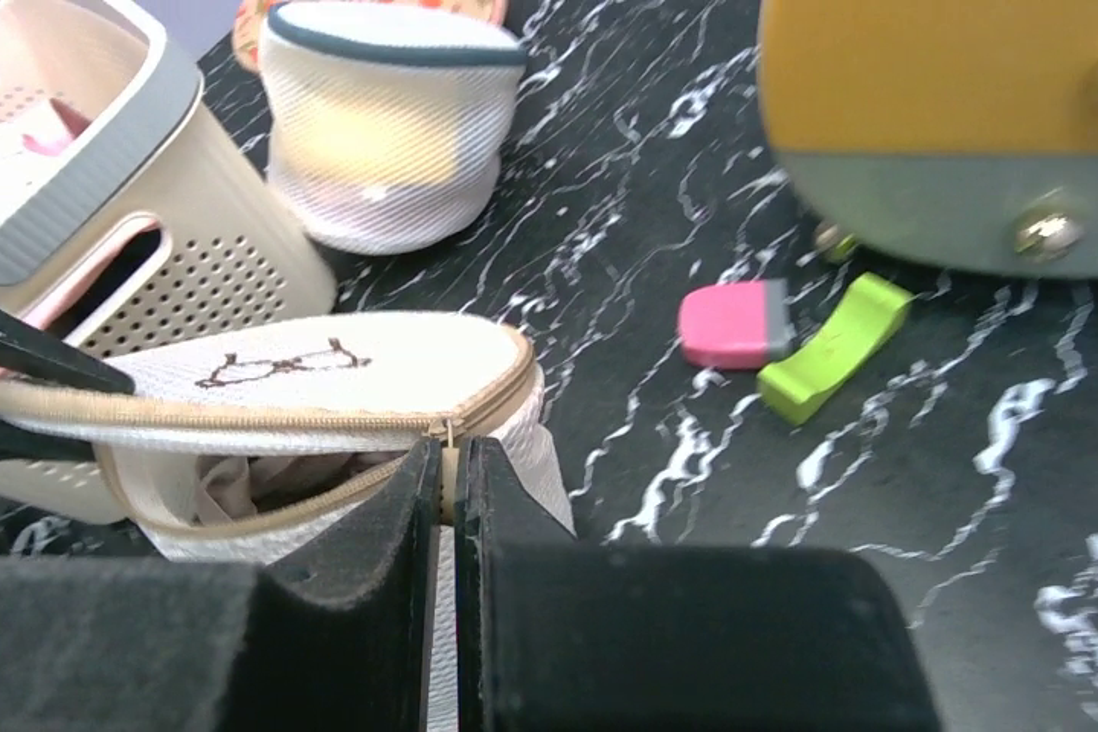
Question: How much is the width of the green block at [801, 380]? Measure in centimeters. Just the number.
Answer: 2.5

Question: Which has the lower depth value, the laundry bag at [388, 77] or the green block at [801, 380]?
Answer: green block

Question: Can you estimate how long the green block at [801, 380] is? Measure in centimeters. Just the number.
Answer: 8.2

